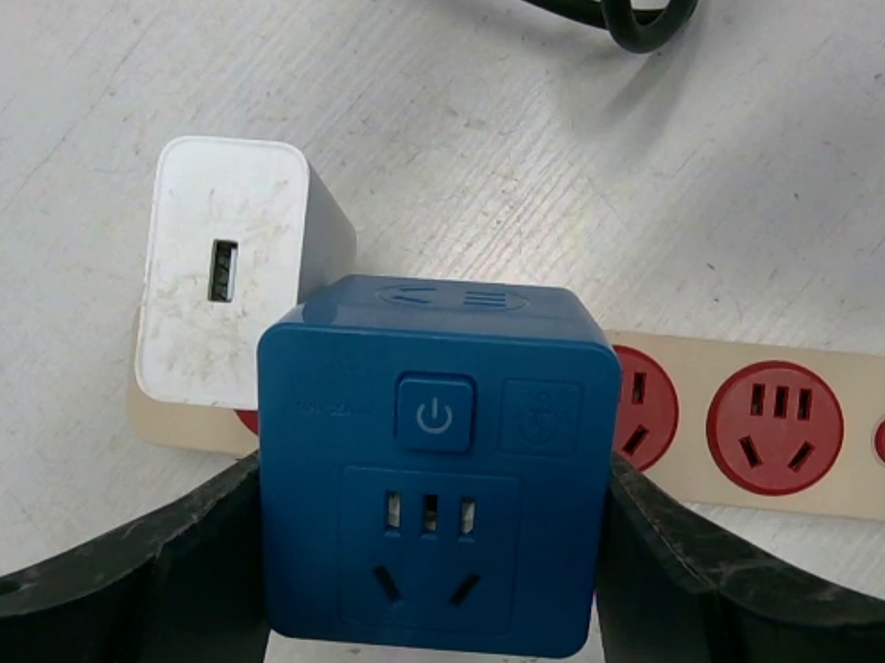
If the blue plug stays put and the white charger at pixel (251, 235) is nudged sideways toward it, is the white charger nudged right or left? Right
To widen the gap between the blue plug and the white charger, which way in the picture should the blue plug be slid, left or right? Right
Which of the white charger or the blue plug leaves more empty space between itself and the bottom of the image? The white charger
